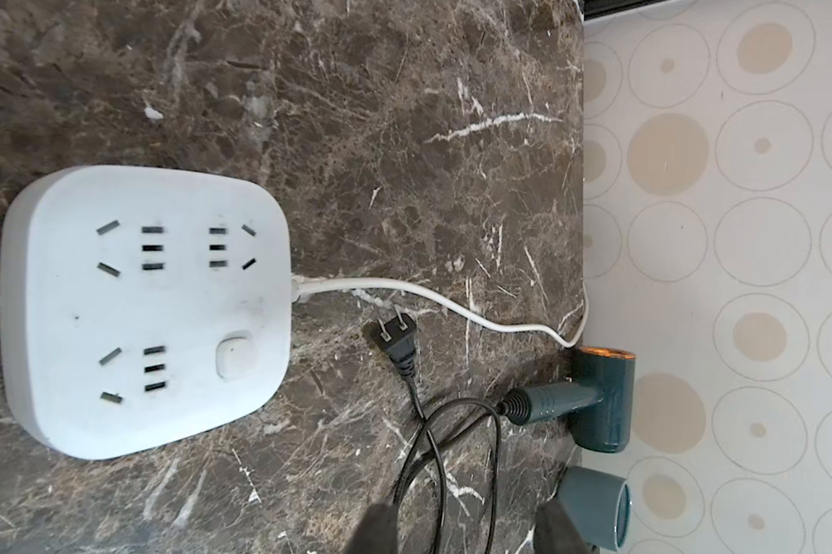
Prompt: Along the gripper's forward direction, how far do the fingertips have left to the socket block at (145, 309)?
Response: ~8.8cm

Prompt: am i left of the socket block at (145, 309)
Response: No

